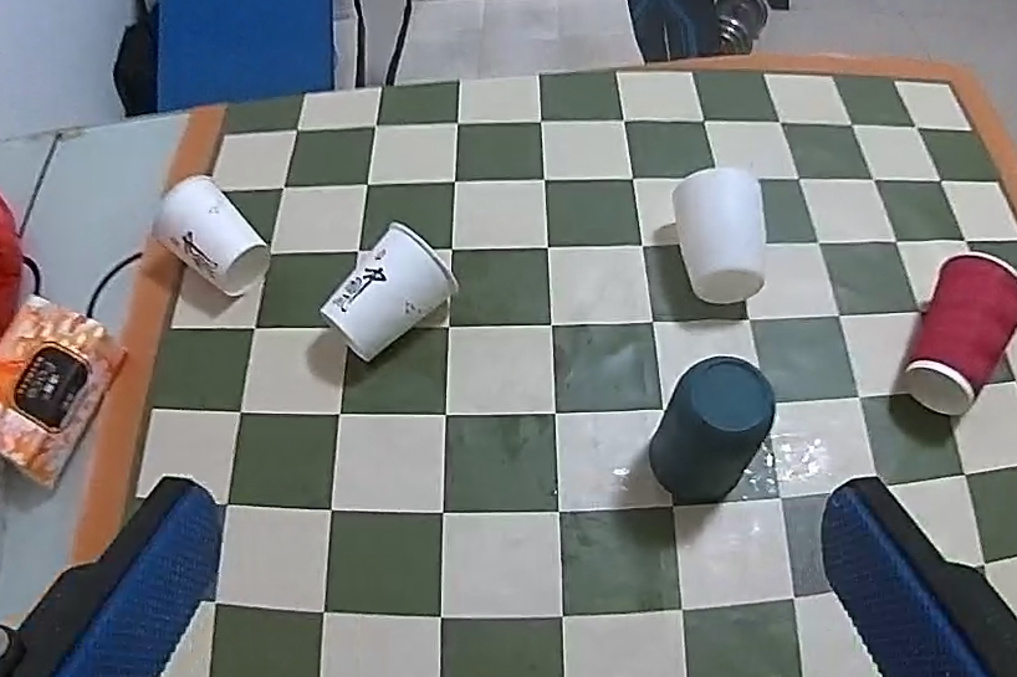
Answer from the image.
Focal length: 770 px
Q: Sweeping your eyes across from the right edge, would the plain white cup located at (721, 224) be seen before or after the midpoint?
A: before
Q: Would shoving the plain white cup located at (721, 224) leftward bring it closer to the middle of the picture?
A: yes
